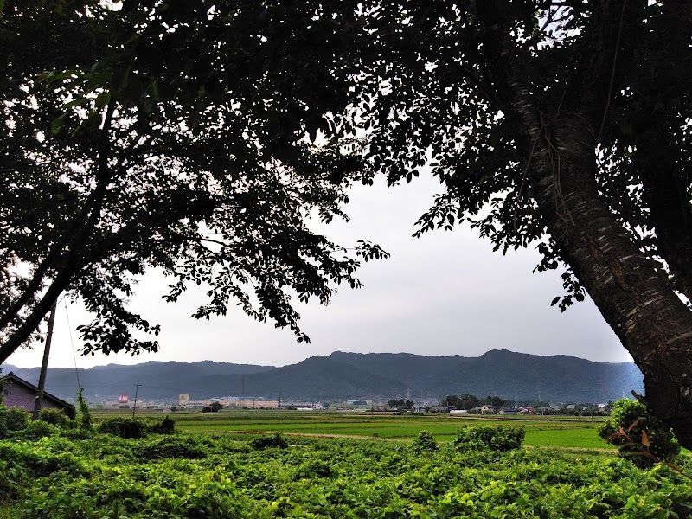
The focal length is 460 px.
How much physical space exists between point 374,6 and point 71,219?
26.9 ft

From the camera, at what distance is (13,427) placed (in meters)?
18.2

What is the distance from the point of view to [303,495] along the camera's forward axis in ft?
26.2

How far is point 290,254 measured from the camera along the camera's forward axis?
8922 millimetres

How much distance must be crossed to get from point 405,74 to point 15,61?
766 cm

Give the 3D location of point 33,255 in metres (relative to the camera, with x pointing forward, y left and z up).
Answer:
(11.48, 7.86, 0.10)

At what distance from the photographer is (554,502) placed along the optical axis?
734 centimetres

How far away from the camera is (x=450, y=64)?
13.1 ft

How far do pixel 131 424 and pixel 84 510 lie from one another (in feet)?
85.0

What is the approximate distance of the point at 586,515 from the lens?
6.82m

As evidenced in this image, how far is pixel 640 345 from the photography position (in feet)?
7.86

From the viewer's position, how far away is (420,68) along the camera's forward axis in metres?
3.96

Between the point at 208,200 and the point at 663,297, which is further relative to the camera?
the point at 208,200

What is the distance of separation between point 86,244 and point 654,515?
10.4 m

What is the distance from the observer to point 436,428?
6675cm

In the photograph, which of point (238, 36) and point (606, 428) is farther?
point (606, 428)

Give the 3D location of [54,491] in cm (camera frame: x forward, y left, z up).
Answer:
(730, 467, -371)

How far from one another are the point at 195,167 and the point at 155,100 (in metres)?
7.39

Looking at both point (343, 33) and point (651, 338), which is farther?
point (343, 33)

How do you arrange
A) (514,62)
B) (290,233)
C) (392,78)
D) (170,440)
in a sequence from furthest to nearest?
(170,440) > (290,233) > (392,78) > (514,62)

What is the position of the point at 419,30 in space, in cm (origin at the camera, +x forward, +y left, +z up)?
(394, -64, 198)

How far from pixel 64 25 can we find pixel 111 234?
440 cm

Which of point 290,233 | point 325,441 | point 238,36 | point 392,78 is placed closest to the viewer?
point 238,36
